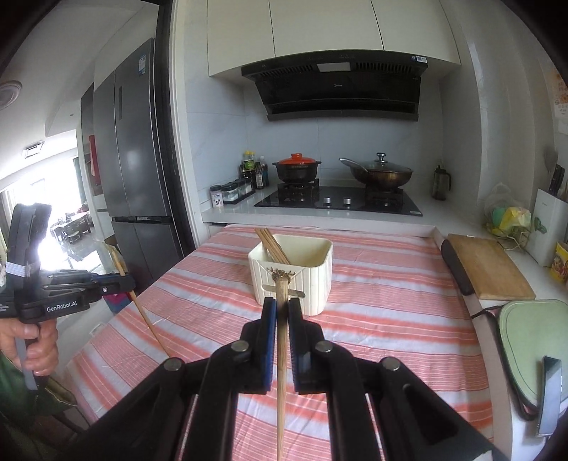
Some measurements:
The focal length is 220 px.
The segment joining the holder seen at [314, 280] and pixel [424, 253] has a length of 462 millimetres.
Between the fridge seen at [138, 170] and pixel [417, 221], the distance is 1387 millimetres.
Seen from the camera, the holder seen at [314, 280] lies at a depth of 405 millimetres.
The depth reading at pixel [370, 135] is 1087 millimetres.
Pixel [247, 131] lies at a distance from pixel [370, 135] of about 800 millimetres.
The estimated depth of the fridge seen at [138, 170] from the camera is 984 millimetres.
